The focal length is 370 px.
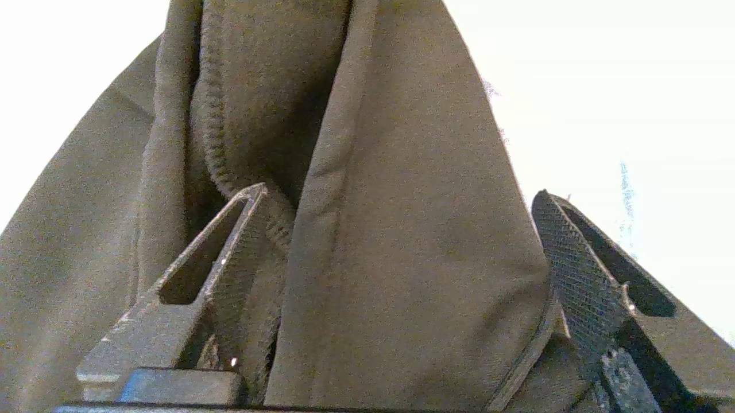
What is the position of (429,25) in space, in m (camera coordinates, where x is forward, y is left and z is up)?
(0.189, -0.031, 0.094)

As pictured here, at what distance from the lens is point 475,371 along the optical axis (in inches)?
5.30

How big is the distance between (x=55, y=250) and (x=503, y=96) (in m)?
0.220

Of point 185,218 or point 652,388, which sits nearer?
point 652,388

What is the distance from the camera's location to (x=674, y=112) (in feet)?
0.631

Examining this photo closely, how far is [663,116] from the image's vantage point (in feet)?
0.628

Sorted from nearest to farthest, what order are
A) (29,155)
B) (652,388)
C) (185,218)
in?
(652,388)
(185,218)
(29,155)

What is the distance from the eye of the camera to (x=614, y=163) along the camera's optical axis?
18.3 cm

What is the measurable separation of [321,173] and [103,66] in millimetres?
153

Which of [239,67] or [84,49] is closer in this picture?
[239,67]

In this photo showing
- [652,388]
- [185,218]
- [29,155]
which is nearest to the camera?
[652,388]

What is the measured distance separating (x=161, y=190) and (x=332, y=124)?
0.216 feet

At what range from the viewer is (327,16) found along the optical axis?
0.152 metres

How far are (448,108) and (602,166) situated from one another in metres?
0.083

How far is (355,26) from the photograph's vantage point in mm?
159

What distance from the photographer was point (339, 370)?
13.6 cm

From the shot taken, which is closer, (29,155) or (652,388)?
(652,388)

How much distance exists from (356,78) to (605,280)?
114 millimetres

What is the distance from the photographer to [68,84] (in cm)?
19.7

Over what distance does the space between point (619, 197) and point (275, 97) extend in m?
0.165

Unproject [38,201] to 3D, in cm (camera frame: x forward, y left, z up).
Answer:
(15.8, 14.2, 0.3)

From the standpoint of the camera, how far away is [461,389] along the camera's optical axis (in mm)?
133

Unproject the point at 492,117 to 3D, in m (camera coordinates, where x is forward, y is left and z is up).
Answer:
(0.174, -0.059, 0.043)
